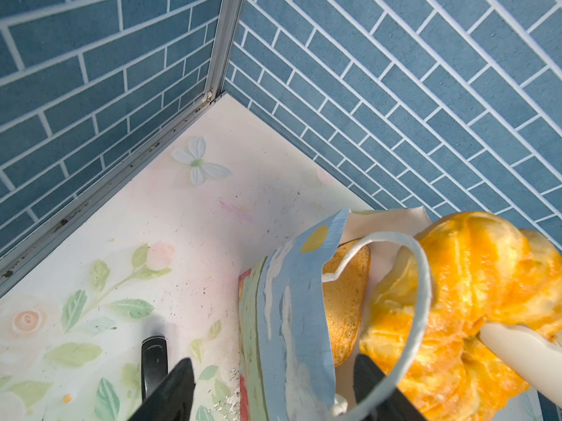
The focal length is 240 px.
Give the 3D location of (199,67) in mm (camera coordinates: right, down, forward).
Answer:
(-178, -286, 530)

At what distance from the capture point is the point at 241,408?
1.022 ft

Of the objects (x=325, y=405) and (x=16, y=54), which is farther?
(x=16, y=54)

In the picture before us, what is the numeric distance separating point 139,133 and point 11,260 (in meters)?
0.26

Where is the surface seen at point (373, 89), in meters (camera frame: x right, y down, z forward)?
(0.191, -0.231, 0.520)

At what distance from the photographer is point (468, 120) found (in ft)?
1.60

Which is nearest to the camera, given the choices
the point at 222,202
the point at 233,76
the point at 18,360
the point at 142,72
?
the point at 18,360

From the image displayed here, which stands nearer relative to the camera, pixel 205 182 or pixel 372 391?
pixel 372 391

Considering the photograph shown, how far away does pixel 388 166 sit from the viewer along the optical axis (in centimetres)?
60.4

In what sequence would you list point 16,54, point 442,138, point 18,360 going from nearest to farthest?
1. point 16,54
2. point 18,360
3. point 442,138

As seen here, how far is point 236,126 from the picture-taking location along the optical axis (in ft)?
1.91

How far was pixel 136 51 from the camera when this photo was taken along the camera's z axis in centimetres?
34.7

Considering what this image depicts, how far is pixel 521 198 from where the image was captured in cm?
53.6

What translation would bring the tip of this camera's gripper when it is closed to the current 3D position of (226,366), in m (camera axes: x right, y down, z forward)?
(-0.078, 0.160, 0.246)

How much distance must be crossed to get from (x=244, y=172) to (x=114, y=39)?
0.921 feet

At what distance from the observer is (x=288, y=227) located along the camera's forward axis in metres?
0.51

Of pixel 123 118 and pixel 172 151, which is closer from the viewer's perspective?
pixel 123 118

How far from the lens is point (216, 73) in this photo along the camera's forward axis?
0.58 m

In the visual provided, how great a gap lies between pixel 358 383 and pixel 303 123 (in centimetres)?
59.8

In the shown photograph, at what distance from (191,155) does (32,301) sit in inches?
12.63

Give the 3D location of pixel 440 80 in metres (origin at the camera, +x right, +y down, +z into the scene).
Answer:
(0.294, -0.222, 0.469)

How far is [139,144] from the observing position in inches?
18.09

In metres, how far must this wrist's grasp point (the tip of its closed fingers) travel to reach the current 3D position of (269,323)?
0.13

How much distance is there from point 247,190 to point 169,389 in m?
0.45

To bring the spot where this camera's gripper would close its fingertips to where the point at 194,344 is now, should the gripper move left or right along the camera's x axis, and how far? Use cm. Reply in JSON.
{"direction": "left", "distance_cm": 12.4}

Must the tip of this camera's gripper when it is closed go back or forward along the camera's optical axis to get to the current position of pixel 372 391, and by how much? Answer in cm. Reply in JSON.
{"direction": "back", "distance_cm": 1.9}
